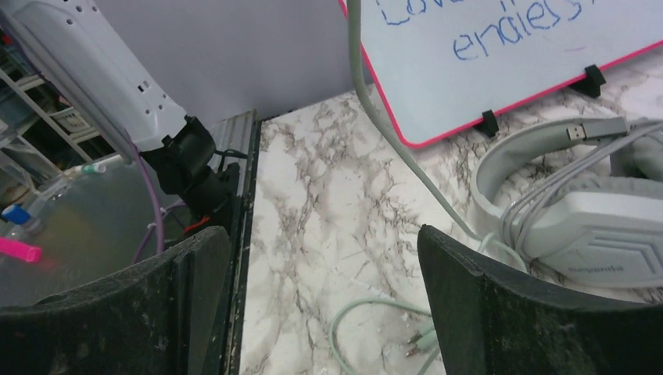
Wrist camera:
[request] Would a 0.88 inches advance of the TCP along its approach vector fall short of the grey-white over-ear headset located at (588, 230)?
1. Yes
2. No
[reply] 1. Yes
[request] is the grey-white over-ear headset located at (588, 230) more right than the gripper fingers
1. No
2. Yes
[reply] 2. Yes
